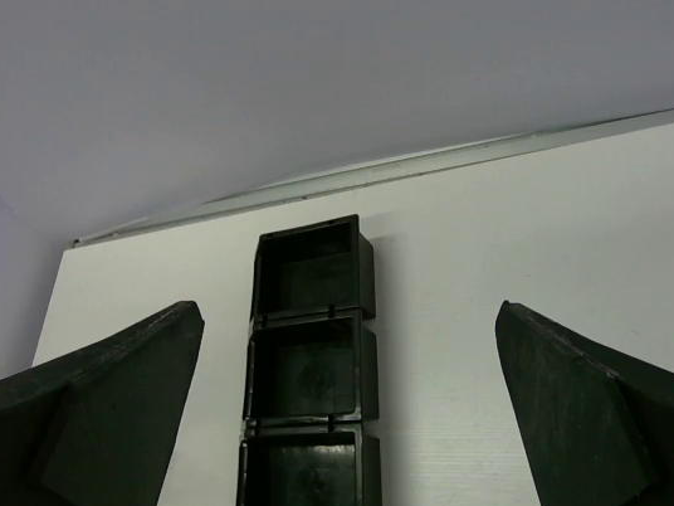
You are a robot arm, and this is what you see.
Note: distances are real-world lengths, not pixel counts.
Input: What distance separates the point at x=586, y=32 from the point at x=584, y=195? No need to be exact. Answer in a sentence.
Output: The distance separating the point at x=586, y=32 and the point at x=584, y=195 is roughly 18 cm.
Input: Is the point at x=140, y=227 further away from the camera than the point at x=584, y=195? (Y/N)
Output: Y
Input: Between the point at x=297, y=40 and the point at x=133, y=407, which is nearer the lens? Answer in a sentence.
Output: Between the point at x=133, y=407 and the point at x=297, y=40, the lens is nearest to the point at x=133, y=407.
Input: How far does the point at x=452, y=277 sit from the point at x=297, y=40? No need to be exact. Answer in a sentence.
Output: The distance from the point at x=297, y=40 to the point at x=452, y=277 is 33 cm.
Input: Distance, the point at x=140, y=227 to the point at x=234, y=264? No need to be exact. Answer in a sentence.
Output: A straight line from the point at x=140, y=227 to the point at x=234, y=264 would be 26 cm long.
